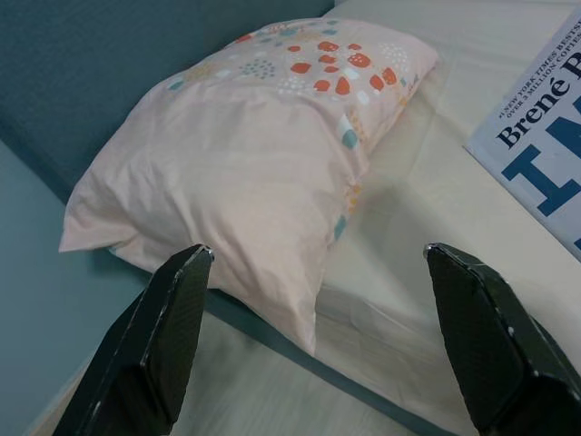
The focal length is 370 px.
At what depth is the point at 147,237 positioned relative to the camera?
1.702ft

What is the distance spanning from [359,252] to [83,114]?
424 mm

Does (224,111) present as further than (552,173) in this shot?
Yes

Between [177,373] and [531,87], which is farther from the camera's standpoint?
[531,87]

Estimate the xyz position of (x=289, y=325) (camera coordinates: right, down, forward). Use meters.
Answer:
(-0.008, 0.123, 0.415)

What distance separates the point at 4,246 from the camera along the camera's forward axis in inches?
22.25

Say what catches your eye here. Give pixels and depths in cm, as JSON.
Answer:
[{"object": "pillow", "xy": [246, 154], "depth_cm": 46.1}]

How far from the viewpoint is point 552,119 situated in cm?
24.0

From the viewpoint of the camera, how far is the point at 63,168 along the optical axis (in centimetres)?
51.4

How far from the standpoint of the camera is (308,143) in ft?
1.58

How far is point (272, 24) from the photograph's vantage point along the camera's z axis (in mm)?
744

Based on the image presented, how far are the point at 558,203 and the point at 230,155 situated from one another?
34.3 cm

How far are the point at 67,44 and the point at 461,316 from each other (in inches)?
21.62

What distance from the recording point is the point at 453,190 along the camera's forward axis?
1.729ft

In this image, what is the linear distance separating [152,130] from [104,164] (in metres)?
0.08

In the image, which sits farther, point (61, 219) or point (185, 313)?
point (61, 219)

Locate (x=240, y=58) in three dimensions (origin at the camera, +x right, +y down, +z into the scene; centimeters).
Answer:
(-9.1, -25.8, 60.1)

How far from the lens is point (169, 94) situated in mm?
556
